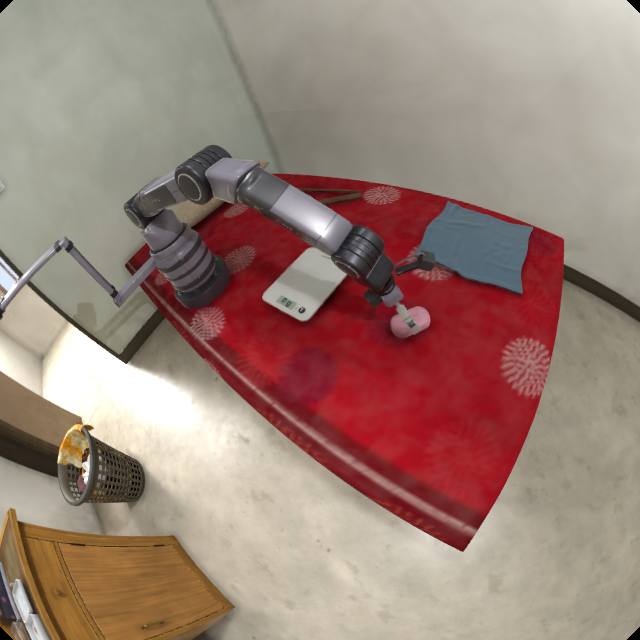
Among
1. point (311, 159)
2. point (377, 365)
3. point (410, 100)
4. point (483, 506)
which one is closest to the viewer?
point (483, 506)

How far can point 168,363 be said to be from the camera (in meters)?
1.374

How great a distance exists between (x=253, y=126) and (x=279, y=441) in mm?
1931

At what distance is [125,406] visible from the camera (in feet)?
4.192

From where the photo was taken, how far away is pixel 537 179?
779mm

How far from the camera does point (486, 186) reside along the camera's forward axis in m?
1.000

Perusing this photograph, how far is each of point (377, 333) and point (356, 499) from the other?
631 mm

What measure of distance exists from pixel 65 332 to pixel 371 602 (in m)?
3.657

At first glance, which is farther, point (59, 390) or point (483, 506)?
point (59, 390)

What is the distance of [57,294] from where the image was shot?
3.167 feet

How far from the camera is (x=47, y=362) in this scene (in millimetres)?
1958

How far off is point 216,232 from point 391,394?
0.963 metres

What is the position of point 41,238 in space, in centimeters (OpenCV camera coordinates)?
(-143.4, -42.0, 78.7)

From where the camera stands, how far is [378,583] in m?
0.573

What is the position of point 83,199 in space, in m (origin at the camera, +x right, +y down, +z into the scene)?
(-1.241, -0.632, 0.907)

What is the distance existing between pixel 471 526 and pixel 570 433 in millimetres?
791

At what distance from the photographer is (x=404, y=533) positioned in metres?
0.666

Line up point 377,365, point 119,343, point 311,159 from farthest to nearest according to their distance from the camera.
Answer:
point 311,159 > point 119,343 > point 377,365

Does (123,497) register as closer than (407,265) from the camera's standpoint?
No

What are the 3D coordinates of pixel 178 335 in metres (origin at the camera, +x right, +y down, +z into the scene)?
(-0.868, 0.095, 1.481)

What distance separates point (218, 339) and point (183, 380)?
78.5cm

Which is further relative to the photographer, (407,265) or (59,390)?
(59,390)

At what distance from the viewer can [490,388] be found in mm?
437
